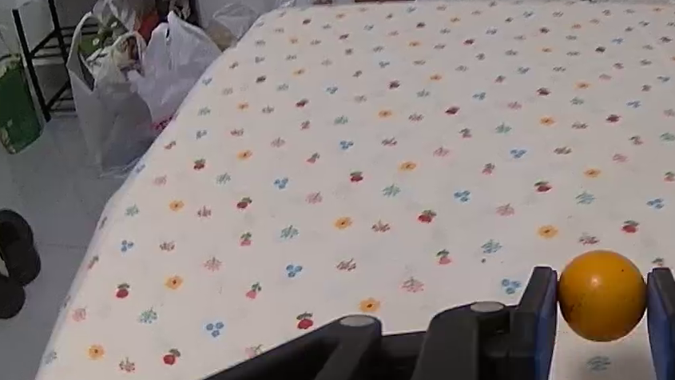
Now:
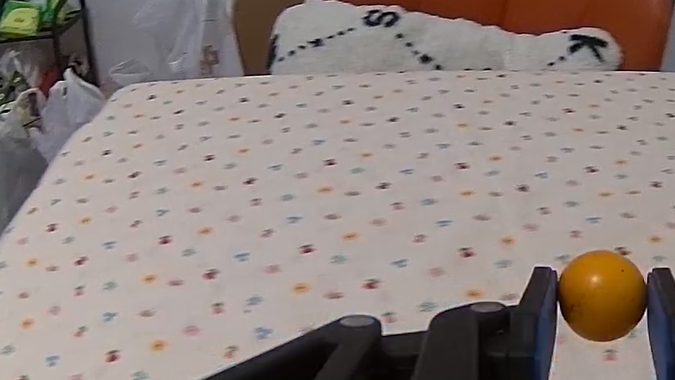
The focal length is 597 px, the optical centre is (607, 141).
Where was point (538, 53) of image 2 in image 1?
out of view
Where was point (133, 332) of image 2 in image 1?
[331, 289]
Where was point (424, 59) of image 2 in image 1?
out of view
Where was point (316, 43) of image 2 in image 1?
out of view
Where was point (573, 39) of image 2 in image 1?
out of view
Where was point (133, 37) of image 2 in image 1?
out of view
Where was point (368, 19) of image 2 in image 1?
out of view
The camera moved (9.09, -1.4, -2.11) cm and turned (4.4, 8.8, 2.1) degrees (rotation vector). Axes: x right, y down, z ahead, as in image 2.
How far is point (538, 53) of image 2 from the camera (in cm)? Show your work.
Same point in image 1: out of view, so can't triangulate
Depth ≈ 74.2 cm
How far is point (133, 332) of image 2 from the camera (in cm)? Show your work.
Same point in image 1: (331, 289)
Lens distortion: too large to triangulate
Depth ≈ 20.5 cm
